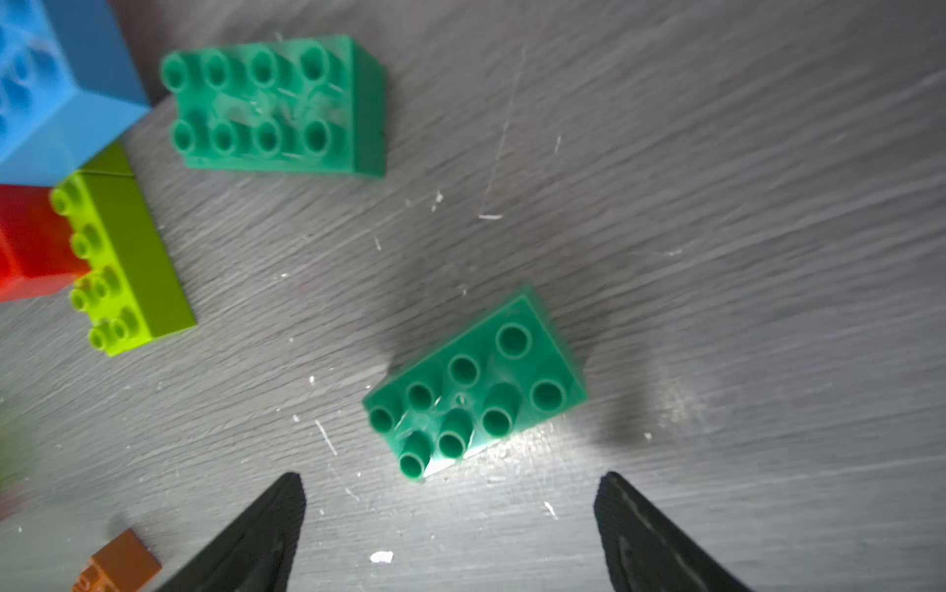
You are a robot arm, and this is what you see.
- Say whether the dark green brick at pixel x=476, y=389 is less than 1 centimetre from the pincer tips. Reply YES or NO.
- NO
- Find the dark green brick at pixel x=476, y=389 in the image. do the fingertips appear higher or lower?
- lower
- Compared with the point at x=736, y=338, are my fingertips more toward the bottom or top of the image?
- bottom
